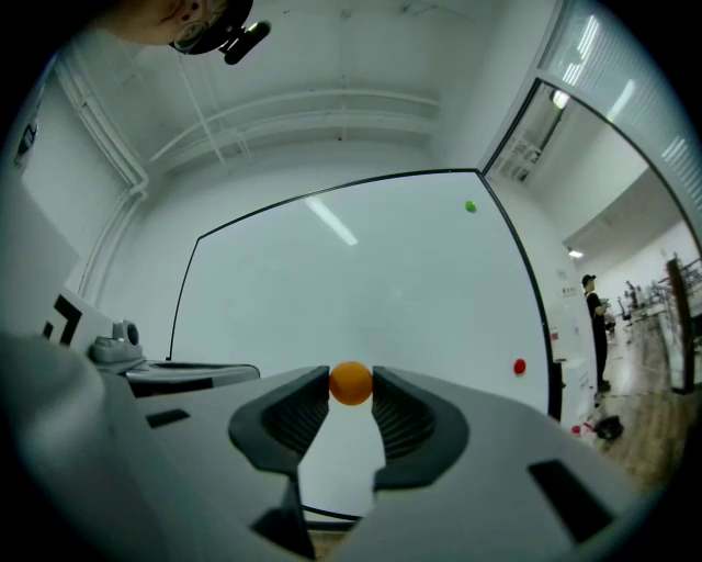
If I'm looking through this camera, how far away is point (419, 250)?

Around 35.1 centimetres.

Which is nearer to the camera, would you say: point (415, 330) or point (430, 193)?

Point (415, 330).

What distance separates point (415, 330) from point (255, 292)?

Around 40.9 centimetres.

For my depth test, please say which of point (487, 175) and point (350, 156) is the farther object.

Point (350, 156).

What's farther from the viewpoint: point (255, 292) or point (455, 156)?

Point (455, 156).

